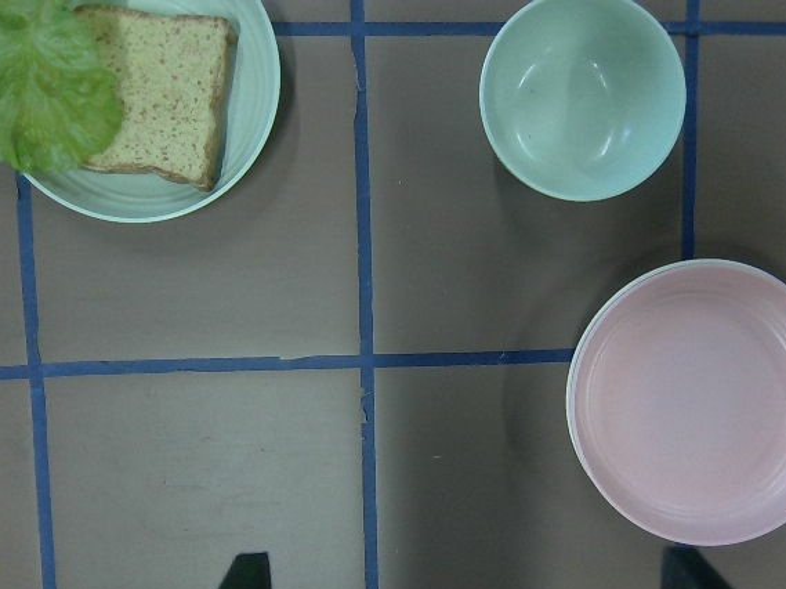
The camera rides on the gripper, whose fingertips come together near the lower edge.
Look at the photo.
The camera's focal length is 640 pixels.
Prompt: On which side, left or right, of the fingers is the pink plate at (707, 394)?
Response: right

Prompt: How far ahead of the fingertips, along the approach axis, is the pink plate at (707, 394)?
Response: 32.6 centimetres

